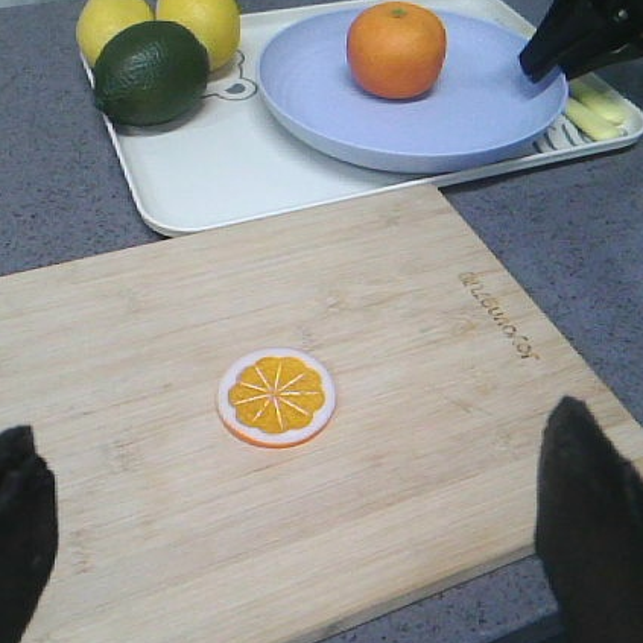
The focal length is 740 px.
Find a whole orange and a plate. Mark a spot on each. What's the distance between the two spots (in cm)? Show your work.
Whole orange: pixel (397, 38), depth ≈ 52.3 cm
Plate: pixel (482, 114), depth ≈ 56.2 cm
Difference across the image ≈ 8.0 cm
Depth difference = 56.2 - 52.3 = 3.9 cm
Total distance = sqrt(difference across the image^2 + depth difference^2) = sqrt(8.0^2 + 3.9^2) = 8.9 cm
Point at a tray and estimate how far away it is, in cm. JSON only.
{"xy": [225, 166], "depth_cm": 50.7}
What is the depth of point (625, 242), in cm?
47.1
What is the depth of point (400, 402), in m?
0.359
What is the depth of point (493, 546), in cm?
31.1
